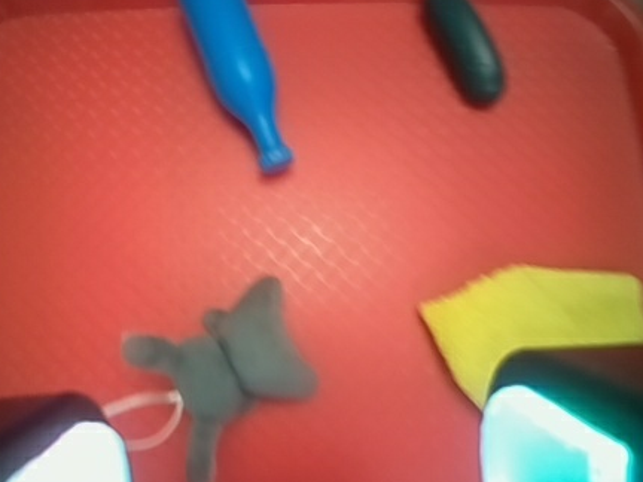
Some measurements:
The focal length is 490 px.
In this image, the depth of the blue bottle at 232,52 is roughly 23 centimeters.
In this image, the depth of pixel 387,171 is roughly 26 centimeters.
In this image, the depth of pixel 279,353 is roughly 22 centimeters.
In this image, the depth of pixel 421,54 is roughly 27 centimeters.
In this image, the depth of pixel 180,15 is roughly 27 centimeters.
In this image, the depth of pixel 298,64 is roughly 26 centimeters.
